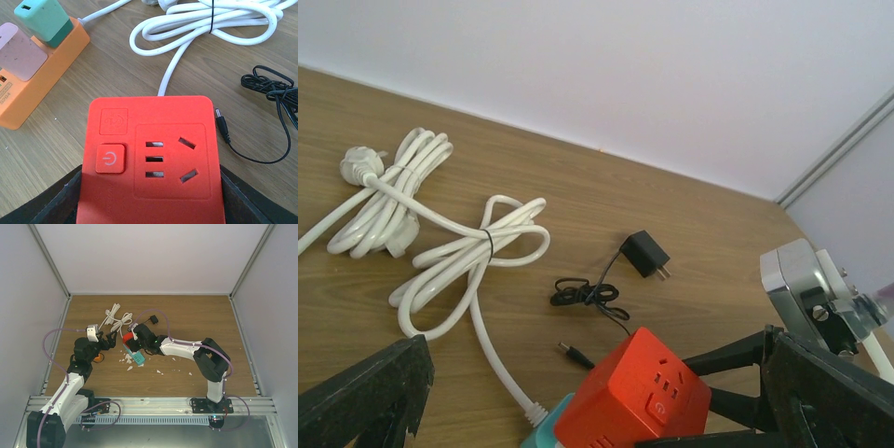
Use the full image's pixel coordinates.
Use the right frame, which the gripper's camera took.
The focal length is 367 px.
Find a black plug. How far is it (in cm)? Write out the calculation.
Location: (644, 253)
Endpoints: (628, 236), (666, 278)
Size in pixels = √((666 − 628)² + (278 − 236)²) = 57 px
Real size ≈ 7.1 cm
Depth = focal length × real size ÷ size in pixels = 367 × 7.1 ÷ 57 = 45.7 cm
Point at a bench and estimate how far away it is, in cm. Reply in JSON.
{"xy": [717, 224], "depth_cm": 62.8}
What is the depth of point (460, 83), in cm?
49.3
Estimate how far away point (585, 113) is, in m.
0.58
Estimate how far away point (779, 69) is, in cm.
61.8
